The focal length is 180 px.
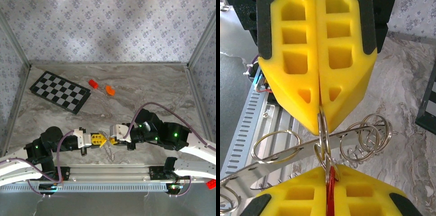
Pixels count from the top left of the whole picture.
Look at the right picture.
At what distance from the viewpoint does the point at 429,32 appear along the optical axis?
69.3 cm

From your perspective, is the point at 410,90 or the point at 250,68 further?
the point at 410,90

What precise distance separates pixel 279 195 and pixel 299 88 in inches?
1.60

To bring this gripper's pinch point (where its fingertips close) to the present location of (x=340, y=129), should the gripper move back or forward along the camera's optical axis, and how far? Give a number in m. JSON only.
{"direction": "forward", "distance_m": 0.322}

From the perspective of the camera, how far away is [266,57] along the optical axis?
2.86 inches

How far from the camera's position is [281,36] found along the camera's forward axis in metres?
0.075

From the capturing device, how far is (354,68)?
7.3cm

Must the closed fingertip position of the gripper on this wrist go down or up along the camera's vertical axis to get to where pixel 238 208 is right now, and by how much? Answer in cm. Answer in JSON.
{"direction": "down", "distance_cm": 13.8}

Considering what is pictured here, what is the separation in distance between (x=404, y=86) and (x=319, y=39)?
0.506 m

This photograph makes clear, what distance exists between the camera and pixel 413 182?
1.221ft

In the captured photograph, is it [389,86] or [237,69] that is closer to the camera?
[237,69]

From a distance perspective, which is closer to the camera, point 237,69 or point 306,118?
point 306,118

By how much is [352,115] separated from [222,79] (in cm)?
33.7

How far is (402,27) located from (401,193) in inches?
29.62

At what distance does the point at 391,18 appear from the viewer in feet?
2.129

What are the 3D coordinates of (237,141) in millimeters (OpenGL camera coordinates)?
(-187, -70, -362)

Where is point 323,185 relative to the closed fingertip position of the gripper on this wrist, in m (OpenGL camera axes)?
(-0.003, 0.005, 0.023)

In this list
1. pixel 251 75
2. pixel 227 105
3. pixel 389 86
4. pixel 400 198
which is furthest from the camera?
pixel 389 86

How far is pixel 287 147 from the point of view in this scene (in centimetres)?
37.1

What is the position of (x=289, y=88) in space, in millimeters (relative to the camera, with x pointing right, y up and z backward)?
(-16, 8, -71)

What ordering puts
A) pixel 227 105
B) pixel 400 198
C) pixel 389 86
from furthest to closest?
pixel 389 86 → pixel 227 105 → pixel 400 198

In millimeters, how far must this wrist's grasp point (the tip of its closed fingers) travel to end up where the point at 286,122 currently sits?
323

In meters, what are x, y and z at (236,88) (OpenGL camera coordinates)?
(-0.224, 0.048, -0.430)

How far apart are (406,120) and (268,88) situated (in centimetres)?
36.4

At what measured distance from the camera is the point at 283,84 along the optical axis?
0.234ft

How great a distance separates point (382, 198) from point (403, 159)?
38.0cm

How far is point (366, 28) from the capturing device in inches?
2.99
